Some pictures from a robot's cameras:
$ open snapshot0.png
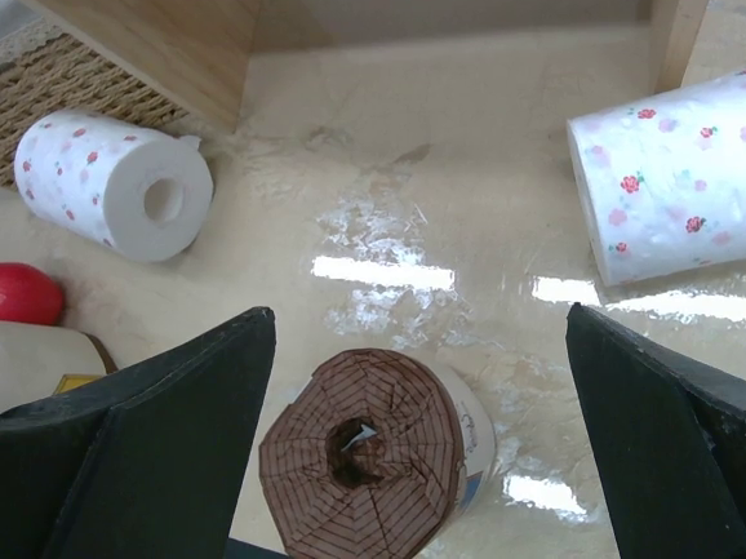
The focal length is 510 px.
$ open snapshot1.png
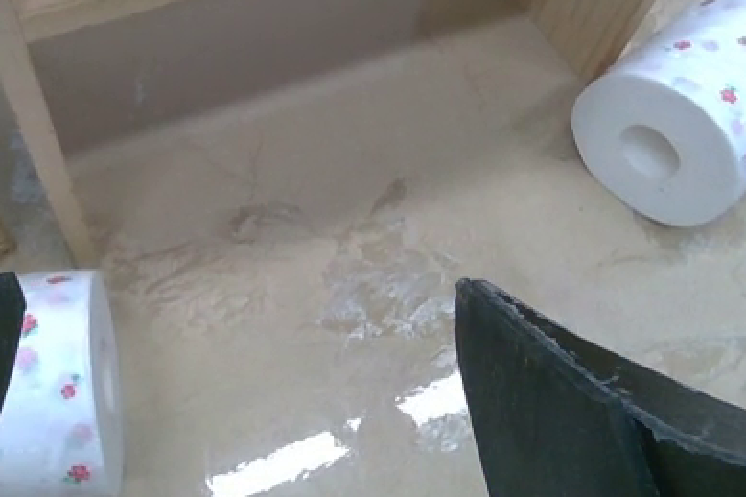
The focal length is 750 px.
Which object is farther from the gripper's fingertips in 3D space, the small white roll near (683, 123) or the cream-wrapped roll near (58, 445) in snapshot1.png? small white roll
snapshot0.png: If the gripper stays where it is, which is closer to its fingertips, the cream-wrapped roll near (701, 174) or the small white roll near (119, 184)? cream-wrapped roll
